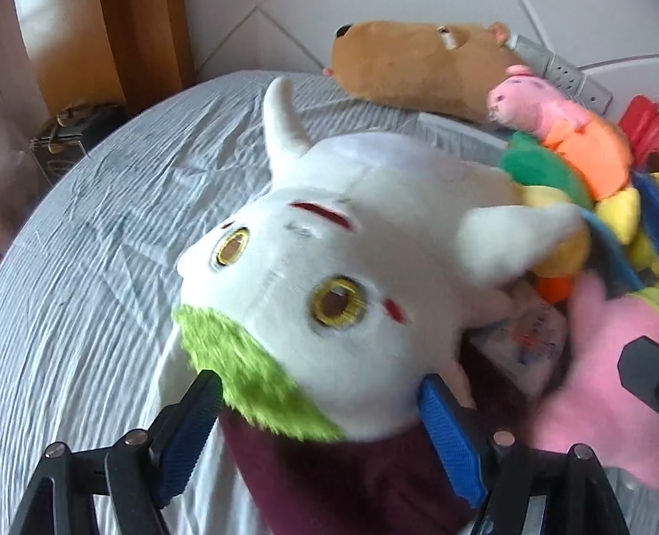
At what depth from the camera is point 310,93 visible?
0.422m

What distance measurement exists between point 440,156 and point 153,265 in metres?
0.236

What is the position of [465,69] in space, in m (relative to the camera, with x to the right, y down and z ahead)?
(0.169, -0.249, 0.295)

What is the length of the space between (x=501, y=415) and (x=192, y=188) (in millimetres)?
330

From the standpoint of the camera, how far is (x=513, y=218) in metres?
0.137

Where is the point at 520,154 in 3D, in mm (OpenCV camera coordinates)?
(191, -117, 250)

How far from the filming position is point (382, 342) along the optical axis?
107mm

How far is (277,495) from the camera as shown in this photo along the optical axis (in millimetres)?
125

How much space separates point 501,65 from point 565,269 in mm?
262

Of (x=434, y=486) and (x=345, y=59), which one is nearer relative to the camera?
(x=434, y=486)

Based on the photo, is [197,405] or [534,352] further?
[534,352]

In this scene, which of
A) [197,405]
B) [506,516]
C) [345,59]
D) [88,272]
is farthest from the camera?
[345,59]

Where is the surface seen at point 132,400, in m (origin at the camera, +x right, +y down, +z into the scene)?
(-0.139, 0.091, 0.170)

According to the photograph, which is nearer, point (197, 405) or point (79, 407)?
point (197, 405)

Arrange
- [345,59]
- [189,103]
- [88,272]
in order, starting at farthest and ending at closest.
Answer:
[189,103], [345,59], [88,272]

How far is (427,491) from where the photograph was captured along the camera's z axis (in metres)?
0.118

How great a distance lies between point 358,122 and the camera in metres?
0.379

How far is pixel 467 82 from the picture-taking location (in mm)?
306

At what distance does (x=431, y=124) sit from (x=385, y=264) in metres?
0.374

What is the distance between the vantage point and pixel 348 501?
0.119 metres

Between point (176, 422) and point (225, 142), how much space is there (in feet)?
1.100

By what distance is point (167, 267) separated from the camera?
0.233 meters

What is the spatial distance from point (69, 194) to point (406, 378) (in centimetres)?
42.9
